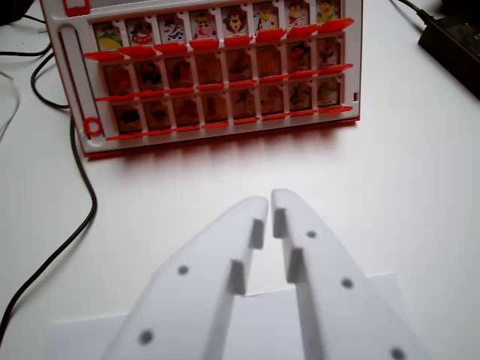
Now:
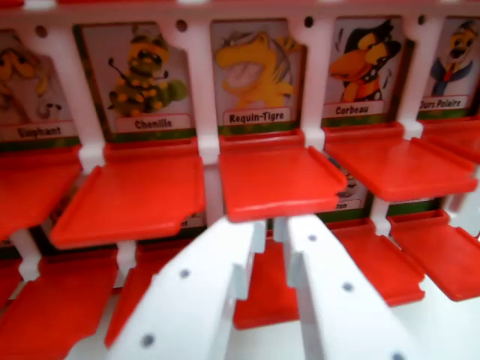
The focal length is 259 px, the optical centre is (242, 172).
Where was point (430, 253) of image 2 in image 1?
[328, 111]
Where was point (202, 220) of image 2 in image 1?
[252, 111]
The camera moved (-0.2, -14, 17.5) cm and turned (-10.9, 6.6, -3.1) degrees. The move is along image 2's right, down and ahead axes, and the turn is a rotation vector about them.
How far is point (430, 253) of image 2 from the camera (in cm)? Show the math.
Match in image 1: (328, 111)
Lens distortion: small
Without the rotation = (328, 111) rotated by (10.9, -6.6, 3.1) degrees = (305, 63)
Parallax in y = 63 - 253 = -190 px
Pixels from centre = 63 - 172 = -109 px
Depth = (focal length * move down - pixels from centre * move ahead) / parallax = (259 * (-14) - (-109) * 17.5) / (-190) = (-3626 - (-1907.5)) / (-190) = -1718.5 / (-190) = 9.0 cm
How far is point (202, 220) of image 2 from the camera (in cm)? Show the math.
Match in image 1: (252, 111)
Lens distortion: small
Without the rotation = (252, 111) rotated by (10.9, -6.6, 3.1) degrees = (227, 56)
Parallax in y = 56 - 220 = -164 px
Pixels from centre = 56 - 172 = -116 px
Depth = (focal length * move down - pixels from centre * move ahead) / parallax = (259 * (-14) - (-116) * 17.5) / (-164) = (-3626 - (-2030)) / (-164) = -1596 / (-164) = 9.7 cm
